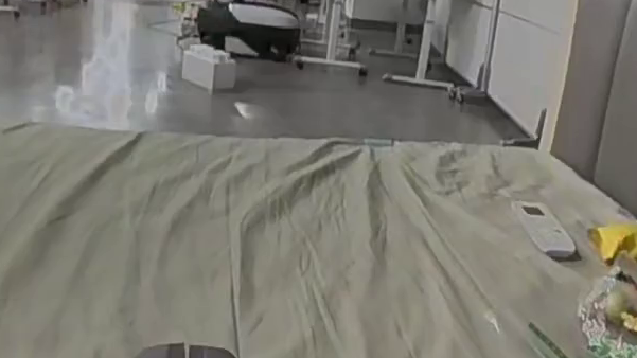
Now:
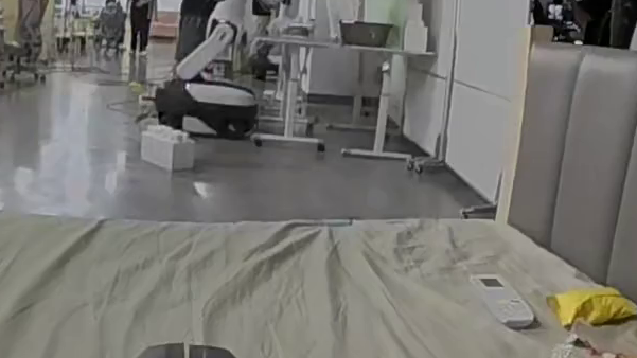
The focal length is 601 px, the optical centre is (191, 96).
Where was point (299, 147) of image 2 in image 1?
[341, 71]
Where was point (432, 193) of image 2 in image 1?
[474, 123]
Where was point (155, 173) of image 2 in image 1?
[195, 92]
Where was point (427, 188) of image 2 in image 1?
[469, 118]
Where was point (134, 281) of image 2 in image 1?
[172, 192]
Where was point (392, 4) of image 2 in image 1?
out of view
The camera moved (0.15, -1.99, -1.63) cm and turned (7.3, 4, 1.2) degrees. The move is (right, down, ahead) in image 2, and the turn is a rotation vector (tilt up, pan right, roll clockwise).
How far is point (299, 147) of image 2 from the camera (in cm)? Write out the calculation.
Same point in image 1: (341, 71)
Lens distortion: small
With the camera's turn undone = (341, 71) rotated by (-7.3, -4, -1.2) degrees = (298, 145)
Disparity in y = 145 - 147 = -2 px, too small to triangulate
Depth by eye ~ 402.2 cm
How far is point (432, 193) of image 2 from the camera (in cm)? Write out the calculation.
Same point in image 1: (474, 123)
Lens distortion: too large to triangulate
Depth by eye ~ 304.8 cm
